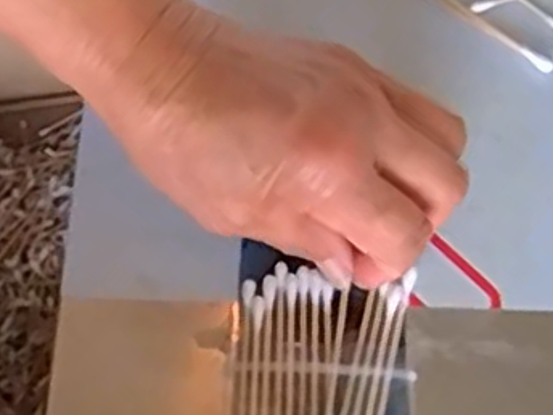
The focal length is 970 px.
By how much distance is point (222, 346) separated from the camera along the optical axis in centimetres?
35.3

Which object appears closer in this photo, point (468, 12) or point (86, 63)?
point (86, 63)

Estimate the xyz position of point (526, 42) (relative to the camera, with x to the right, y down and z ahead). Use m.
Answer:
(0.104, -0.068, 0.400)

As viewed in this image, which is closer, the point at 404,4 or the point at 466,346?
the point at 466,346

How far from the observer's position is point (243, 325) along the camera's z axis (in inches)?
13.97

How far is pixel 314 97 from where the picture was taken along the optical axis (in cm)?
30.8

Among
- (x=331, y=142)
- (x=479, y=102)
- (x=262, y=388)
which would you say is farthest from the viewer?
(x=479, y=102)

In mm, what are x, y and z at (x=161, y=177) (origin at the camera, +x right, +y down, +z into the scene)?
(-38, -10, 324)

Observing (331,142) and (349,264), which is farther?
(349,264)

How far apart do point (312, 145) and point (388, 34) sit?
0.131m

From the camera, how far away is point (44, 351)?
0.767 metres

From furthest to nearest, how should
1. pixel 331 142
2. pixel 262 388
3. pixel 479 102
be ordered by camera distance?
pixel 479 102 → pixel 262 388 → pixel 331 142

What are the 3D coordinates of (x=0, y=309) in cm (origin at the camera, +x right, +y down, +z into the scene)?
(-21.4, 7.9, 76.8)

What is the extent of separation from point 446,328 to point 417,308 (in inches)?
0.50

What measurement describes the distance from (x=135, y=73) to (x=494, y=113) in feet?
0.513

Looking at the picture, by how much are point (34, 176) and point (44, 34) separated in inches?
20.92

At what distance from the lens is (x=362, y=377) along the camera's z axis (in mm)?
345

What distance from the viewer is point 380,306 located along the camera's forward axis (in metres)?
0.356

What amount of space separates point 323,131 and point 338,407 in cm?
10.1

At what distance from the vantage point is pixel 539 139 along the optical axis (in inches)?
15.18

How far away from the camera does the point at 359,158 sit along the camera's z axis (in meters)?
0.304

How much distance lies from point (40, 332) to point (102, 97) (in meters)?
0.484

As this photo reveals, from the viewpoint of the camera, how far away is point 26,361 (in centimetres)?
76.4
